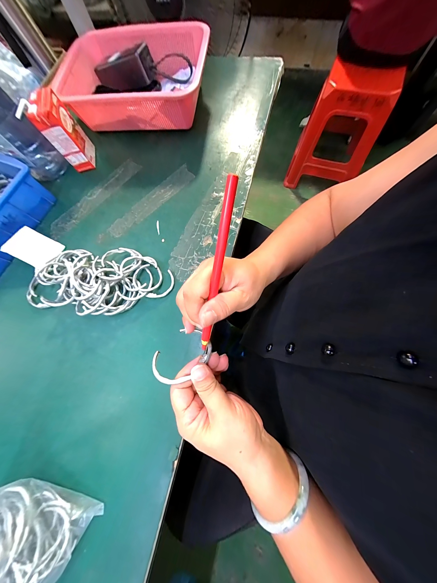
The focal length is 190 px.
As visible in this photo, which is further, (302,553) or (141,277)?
(141,277)

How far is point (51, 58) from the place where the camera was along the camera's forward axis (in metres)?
0.437

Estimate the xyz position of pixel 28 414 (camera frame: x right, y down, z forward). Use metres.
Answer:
(-0.289, 0.187, 0.291)

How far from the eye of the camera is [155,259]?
1.118 feet

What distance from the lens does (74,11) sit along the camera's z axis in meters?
0.386

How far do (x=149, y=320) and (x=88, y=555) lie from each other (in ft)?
0.949

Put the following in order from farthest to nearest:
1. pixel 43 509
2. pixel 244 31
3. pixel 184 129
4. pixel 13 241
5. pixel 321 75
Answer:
pixel 321 75 → pixel 244 31 → pixel 184 129 → pixel 13 241 → pixel 43 509

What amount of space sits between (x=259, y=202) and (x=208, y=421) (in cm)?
127.4

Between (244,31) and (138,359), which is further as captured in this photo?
(244,31)

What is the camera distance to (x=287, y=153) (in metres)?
1.407

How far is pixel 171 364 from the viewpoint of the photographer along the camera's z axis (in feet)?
0.922

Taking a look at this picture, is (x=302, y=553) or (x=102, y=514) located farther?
(x=102, y=514)

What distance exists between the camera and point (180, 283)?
1.061ft

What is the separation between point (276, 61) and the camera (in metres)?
0.448

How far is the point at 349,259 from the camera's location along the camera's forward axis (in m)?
0.176

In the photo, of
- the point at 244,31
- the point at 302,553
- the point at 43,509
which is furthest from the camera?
the point at 244,31

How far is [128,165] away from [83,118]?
133 millimetres

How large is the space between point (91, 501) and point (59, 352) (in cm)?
20.8

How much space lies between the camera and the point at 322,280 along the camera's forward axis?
7.69 inches

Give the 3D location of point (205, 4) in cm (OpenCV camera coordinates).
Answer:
(-3.1, -67.1, 44.7)

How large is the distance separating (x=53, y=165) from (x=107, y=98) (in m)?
0.186

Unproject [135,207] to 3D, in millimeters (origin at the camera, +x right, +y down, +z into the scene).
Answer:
(-163, -165, 377)

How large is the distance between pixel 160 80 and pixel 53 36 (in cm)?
159.8
